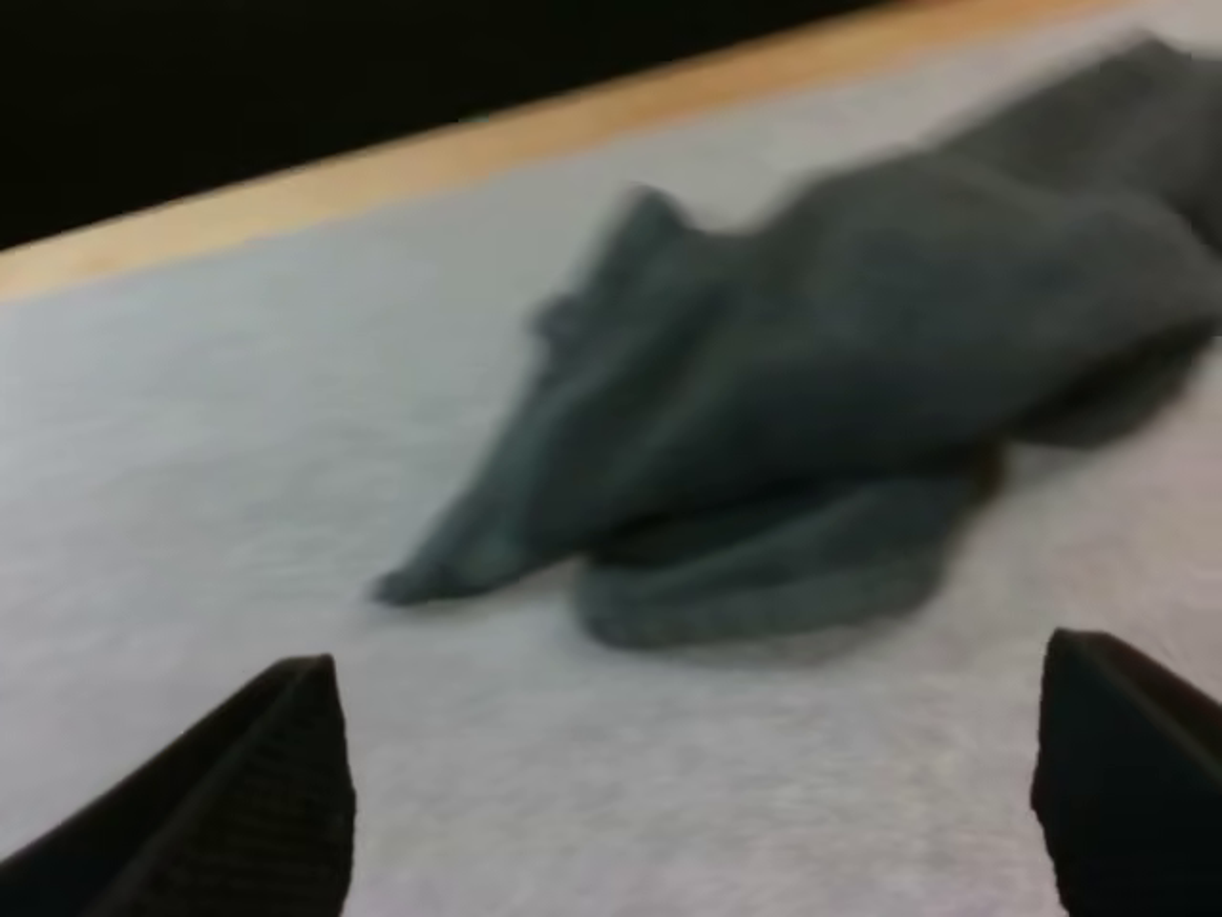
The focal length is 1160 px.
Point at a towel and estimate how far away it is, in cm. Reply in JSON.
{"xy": [860, 423], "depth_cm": 35.4}
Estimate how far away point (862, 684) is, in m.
0.363
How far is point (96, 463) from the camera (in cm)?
58.2
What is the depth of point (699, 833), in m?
0.364
